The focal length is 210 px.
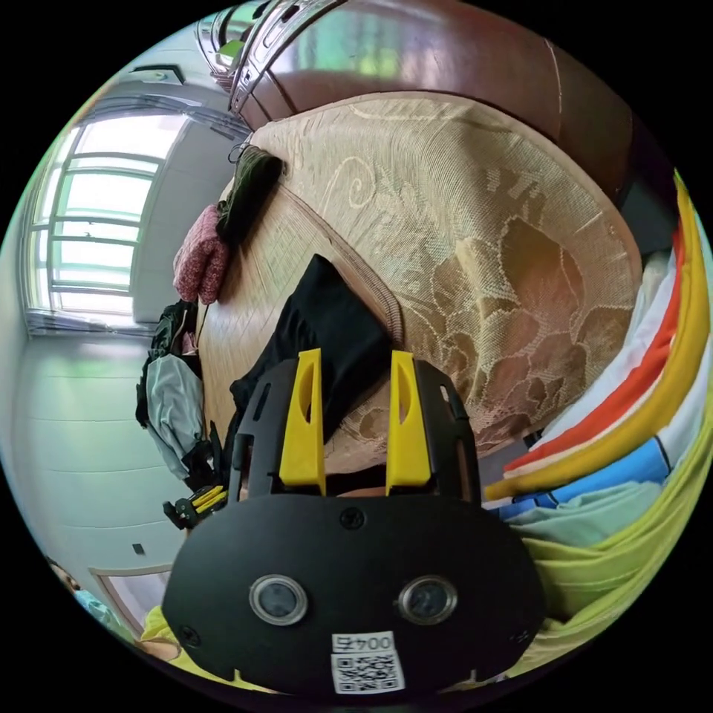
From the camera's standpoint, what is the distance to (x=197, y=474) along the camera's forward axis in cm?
75.5

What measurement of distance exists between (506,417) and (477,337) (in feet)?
0.299

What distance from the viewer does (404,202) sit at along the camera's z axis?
182 millimetres

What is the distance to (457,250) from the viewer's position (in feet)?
0.517

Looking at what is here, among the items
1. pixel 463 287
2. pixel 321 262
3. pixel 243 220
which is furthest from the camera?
pixel 243 220

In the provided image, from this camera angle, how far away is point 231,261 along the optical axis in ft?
2.211

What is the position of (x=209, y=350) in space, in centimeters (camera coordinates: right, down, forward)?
(-67.5, -5.2, 79.5)

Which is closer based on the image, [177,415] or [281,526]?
[281,526]

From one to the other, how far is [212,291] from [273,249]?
474 millimetres

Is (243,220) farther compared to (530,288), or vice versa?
(243,220)

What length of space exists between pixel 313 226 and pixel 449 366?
1.114 feet

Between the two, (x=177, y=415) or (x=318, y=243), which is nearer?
(x=318, y=243)

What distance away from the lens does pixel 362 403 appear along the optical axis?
0.831ft

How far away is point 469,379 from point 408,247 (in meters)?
0.154

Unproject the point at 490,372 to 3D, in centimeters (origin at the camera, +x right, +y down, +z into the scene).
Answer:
(10.8, 0.8, 15.0)

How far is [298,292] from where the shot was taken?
301 millimetres

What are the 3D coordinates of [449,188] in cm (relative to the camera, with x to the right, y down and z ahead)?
(7.1, -13.7, 11.9)

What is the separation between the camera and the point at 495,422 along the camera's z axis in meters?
0.180

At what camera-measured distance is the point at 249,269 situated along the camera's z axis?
53.8cm

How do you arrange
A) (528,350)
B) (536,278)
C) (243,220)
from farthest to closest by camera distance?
(243,220)
(528,350)
(536,278)

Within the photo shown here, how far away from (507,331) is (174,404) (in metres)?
1.397

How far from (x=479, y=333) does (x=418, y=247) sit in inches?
4.15

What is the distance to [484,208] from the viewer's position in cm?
10.7
